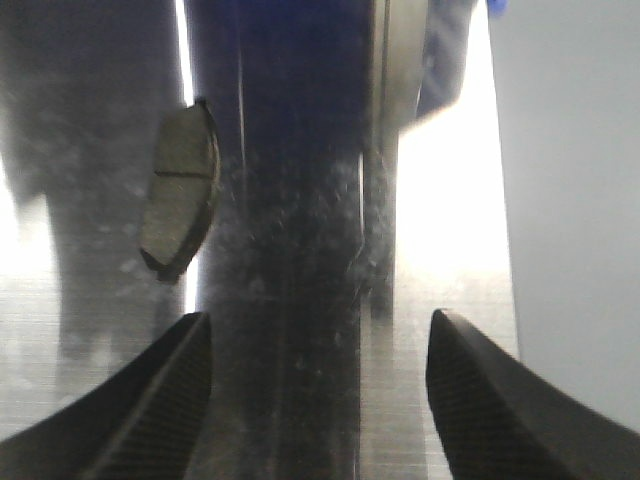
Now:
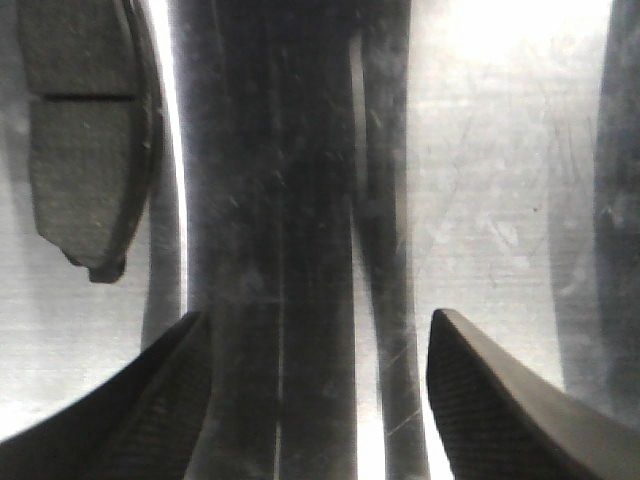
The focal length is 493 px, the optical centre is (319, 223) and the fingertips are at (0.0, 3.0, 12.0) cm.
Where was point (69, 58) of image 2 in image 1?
[178, 155]
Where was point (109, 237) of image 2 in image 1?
[178, 246]
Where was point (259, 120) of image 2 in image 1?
[273, 194]
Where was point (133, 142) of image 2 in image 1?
[203, 197]
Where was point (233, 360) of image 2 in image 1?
[237, 339]
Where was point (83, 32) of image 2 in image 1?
[188, 144]
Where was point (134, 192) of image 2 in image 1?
[198, 225]
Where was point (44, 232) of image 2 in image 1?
[141, 244]
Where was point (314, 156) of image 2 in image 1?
[301, 213]
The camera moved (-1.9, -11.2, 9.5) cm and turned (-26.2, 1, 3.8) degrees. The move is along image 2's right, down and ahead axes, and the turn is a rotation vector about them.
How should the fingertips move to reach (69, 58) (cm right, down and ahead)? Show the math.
Match in image 1: (178, 155)
Lens distortion: small
Corrected for the turn = (178, 155) rotated by (26.2, -1, -3.8) degrees = (127, -98)
Shift in y = -98 - 58 = -156 px
Pixels from centre = -98 - 223 = -321 px
Depth = (focal length × move down - pixels from centre × move ahead) / shift = (493 × (-11.2) - (-321) × 9.5) / (-156) = (-5521.6 - (-3049.5)) / (-156) = -2472.1 / (-156) = 15.8 cm
Right of the camera = (x - centre x) × depth / focal length = (69 - 319) × 15.8 / 493 = -8.0 cm
Down from the camera = (y - centre y) × depth / focal length = (58 - 223) × 15.8 / 493 = -5.3 cm
Offset = (right, down, depth) - fingertips = (-8.0, -5.3, 15.8) - (0.0, 3.0, 12.0) = (-8.0, -8.3, 3.8) cm
Would closing now pinch that exact spot? no
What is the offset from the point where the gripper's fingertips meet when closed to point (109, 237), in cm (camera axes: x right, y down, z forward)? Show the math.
Match in image 1: (178, 246)
Lens distortion: small
Corrected for the turn = (178, 246) rotated by (26.2, -1, -3.8) degrees = (150, 19)
Shift in y = 19 - 237 = -218 px
Pixels from centre = 19 - 223 = -204 px
Depth = (focal length × move down - pixels from centre × move ahead) / shift = (493 × (-11.2) - (-204) × 9.5) / (-218) = (-5521.6 - (-1938)) / (-218) = -3583.6 / (-218) = 16.4 cm
Right of the camera = (x - centre x) × depth / focal length = (109 - 319) × 16.4 / 493 = -7.0 cm
Down from the camera = (y - centre y) × depth / focal length = (237 - 223) × 16.4 / 493 = 0.5 cm
Offset = (right, down, depth) - fingertips = (-7.0, 0.5, 16.4) - (0.0, 3.0, 12.0) = (-7.0, -2.5, 4.4) cm
Would closing now pinch that exact spot? no
